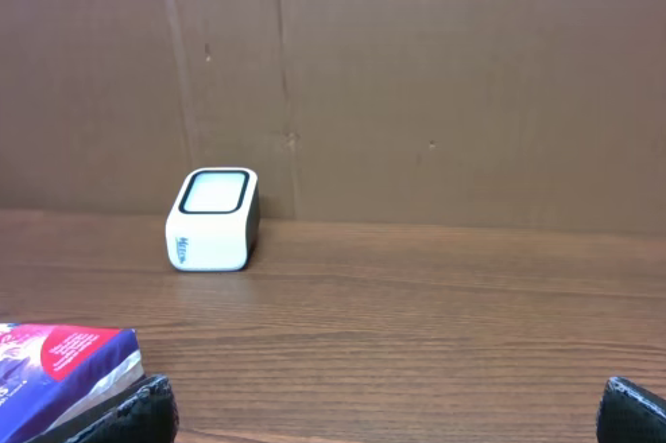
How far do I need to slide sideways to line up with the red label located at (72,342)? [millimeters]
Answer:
217 to the left
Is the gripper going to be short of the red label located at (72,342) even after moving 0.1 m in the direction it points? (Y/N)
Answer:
Y.
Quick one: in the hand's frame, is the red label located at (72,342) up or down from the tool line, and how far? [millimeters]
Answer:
118 down
